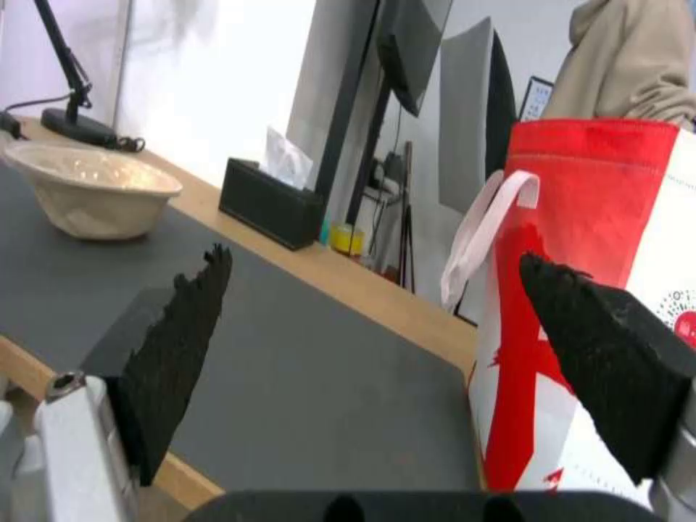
Say the depth of the black tissue box.
75.8 cm
Estimate the distance from the camera to the black desk lamp.
81.8 cm
Compute the depth of the bag seen at 605,207 in camera coordinates.
24.9 cm
Need to know how long the black tissue box is before moving on.
23.6 cm
